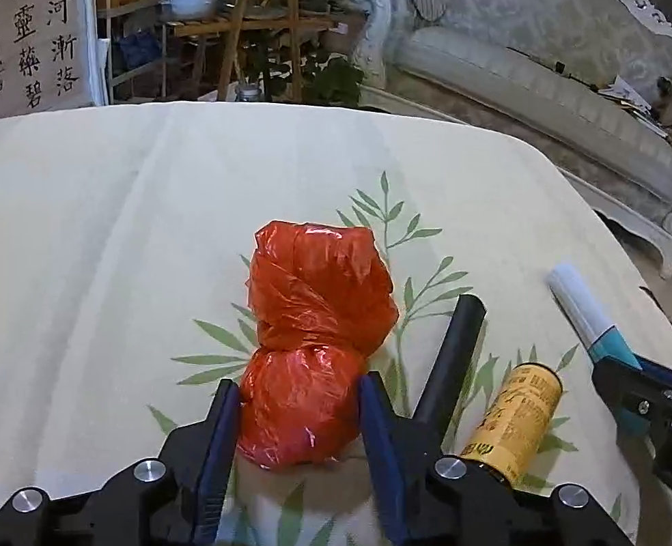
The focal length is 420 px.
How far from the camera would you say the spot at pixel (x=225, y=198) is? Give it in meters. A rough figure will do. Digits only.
0.21

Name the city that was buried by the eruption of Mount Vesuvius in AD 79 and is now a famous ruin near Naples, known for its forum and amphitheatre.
Pompeii

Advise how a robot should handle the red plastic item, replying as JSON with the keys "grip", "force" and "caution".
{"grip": "close the jaws evenly on both sides of the bundle", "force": "gentle", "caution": "the thin plastic may tear or slip, and the contents are hidden"}

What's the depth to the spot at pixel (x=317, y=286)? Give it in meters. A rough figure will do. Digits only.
0.13

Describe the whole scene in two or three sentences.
A table with a pale cloth printed with green leaves holds a red plastic bundle, a black cylinder, a yellow-orange cylinder with dark markings, and a white and teal cylindrical object. Black gripper jaws come in from the bottom of the view, on either side of the red bundle. Behind the table are a light-coloured patterned sofa, wooden furniture, some greenery and a sheet with Chinese calligraphy.

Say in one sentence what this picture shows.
A black gripper reaches around a crumpled red plastic bundle on a table covered with a leaf-patterned cloth, with a few cylindrical objects nearby.

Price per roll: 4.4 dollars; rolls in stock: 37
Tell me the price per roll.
4.4 dollars

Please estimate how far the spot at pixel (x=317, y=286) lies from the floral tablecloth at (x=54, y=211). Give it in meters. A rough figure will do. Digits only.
0.16

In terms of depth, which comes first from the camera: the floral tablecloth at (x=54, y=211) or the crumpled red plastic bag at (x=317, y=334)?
crumpled red plastic bag

